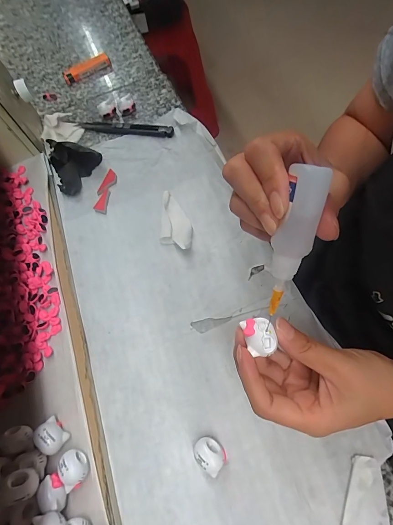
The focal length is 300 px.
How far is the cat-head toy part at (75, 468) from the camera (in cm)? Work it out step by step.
Edges: (69, 449), (69, 493)
Actual span ≈ 3.4 cm
Span in pixels = 493 - 449 = 44 px
Distance = focal length * actual span / span in pixels = 300 * 3.4 / 44 = 23.2 cm
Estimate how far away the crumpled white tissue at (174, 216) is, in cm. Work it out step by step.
Edges: (168, 191), (165, 244)
Actual span ≈ 6.1 cm
Span in pixels = sqrt((168 - 165)^2 + (244 - 191)^2) = 53 px
Distance = focal length * actual span / span in pixels = 300 * 6.1 / 53 = 34.5 cm
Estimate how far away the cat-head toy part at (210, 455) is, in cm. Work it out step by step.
Edges: (196, 441), (222, 467)
Actual span ≈ 3.0 cm
Span in pixels = sqrt((222 - 196)^2 + (467 - 441)^2) = 37 px
Distance = focal length * actual span / span in pixels = 300 * 3.0 / 37 = 24.3 cm
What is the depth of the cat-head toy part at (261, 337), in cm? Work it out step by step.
Edges: (253, 318), (266, 357)
Actual span ≈ 2.7 cm
Span in pixels = sqrt((266 - 253)^2 + (357 - 318)^2) = 41 px
Distance = focal length * actual span / span in pixels = 300 * 2.7 / 41 = 19.8 cm
